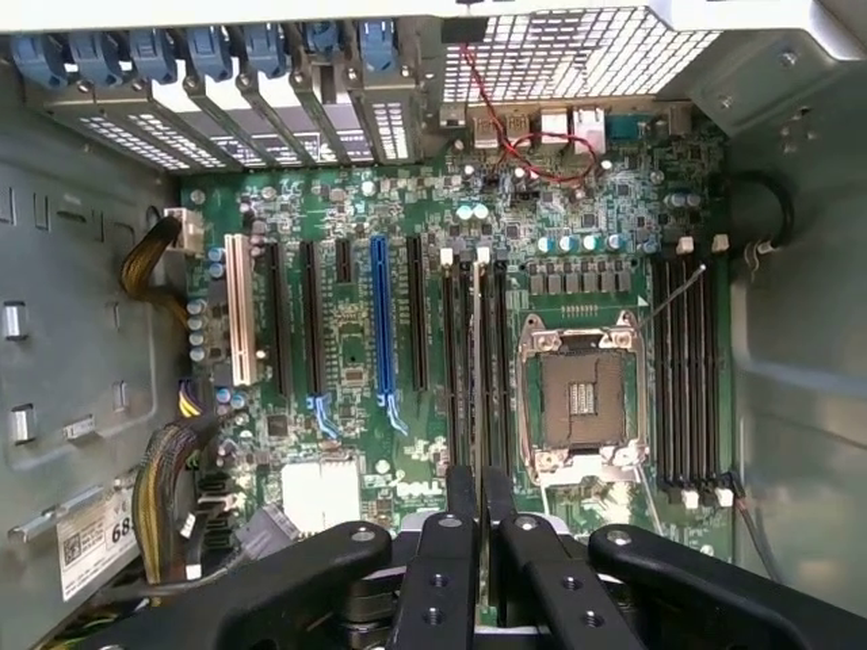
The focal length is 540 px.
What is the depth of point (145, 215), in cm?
28.4
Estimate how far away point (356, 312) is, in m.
0.31
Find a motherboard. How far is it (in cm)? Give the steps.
Pixel: (398, 324)
Endpoints: (190, 350), (729, 335)
Span in pixels = sqrt((729 - 190)^2 + (350 - 335)^2) = 539 px
Real span: about 31.7 cm
Depth = focal length * real span / span in pixels = 540 * 31.7 / 539 = 31.8 cm
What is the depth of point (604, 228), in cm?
31.3
